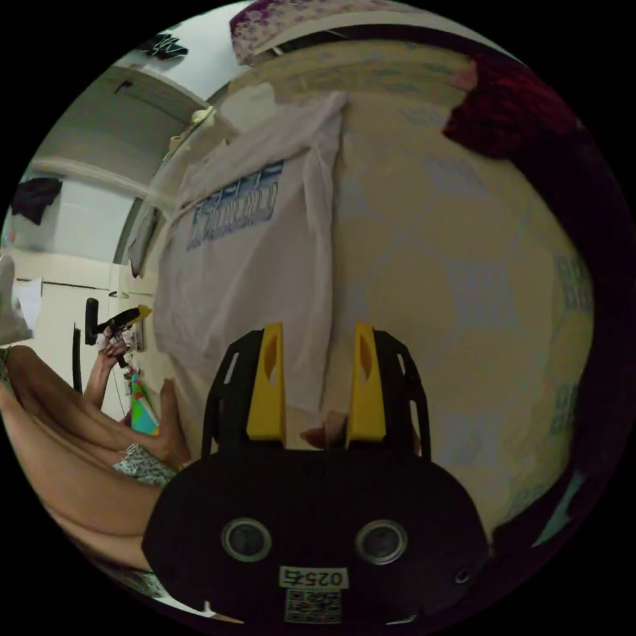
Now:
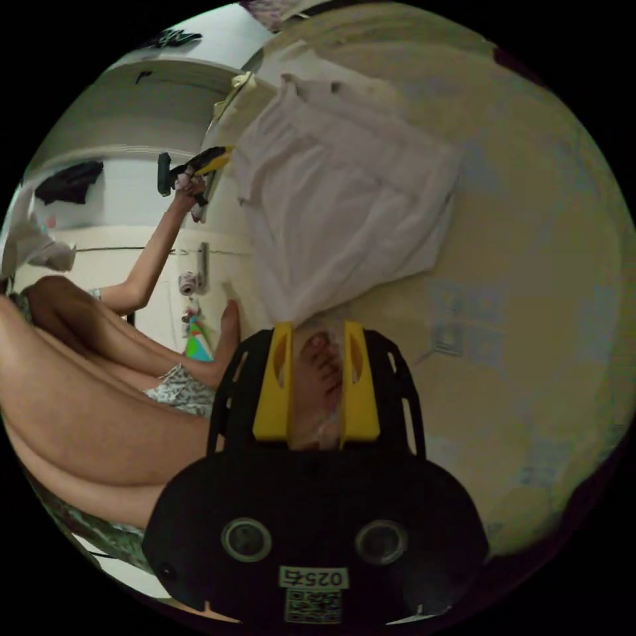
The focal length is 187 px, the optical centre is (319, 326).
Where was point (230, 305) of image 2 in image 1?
[166, 384]
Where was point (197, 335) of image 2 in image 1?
[140, 398]
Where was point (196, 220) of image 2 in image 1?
[134, 276]
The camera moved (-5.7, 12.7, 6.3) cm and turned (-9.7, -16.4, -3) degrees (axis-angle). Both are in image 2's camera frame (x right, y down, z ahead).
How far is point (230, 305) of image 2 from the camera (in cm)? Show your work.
In image 1: (166, 384)
Lens distortion: too large to triangulate
Depth by eye: about 52.1 cm
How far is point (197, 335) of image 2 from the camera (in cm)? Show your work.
In image 1: (140, 398)
Lens distortion: too large to triangulate
Depth by eye: about 83.1 cm
